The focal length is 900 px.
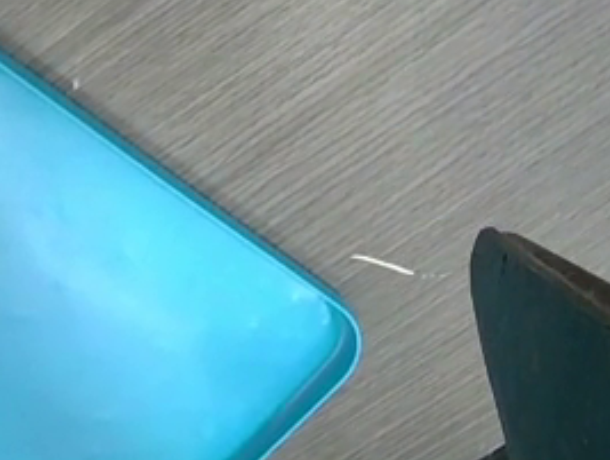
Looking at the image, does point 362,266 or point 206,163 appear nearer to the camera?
point 206,163

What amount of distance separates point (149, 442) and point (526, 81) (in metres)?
0.19

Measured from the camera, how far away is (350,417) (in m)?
0.35

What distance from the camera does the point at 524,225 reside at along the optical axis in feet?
1.07

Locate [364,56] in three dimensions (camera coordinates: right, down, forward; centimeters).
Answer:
(1.9, -5.6, 28.7)

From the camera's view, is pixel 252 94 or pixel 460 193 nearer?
pixel 252 94

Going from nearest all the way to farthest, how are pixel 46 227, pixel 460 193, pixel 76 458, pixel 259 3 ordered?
1. pixel 259 3
2. pixel 46 227
3. pixel 460 193
4. pixel 76 458

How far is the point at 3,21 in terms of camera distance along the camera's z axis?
0.859 feet

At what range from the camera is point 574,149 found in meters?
0.32

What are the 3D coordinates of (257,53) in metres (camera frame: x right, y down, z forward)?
(-0.015, -0.056, 0.281)

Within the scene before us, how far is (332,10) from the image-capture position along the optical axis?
27.9cm

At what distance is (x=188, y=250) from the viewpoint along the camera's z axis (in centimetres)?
30.7

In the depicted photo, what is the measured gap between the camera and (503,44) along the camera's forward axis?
0.29m

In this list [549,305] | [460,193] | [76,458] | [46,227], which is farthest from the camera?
[76,458]

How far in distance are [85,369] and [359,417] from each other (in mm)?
106

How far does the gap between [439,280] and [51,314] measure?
0.14 meters

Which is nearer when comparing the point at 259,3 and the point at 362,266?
the point at 259,3

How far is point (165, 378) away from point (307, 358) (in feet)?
0.17

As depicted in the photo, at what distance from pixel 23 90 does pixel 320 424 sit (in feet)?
0.55

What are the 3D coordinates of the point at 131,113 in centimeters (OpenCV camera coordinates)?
(-5.6, -3.7, 28.2)

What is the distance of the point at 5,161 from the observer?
281mm

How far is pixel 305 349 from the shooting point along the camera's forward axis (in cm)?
33.3

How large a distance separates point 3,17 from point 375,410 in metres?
0.20
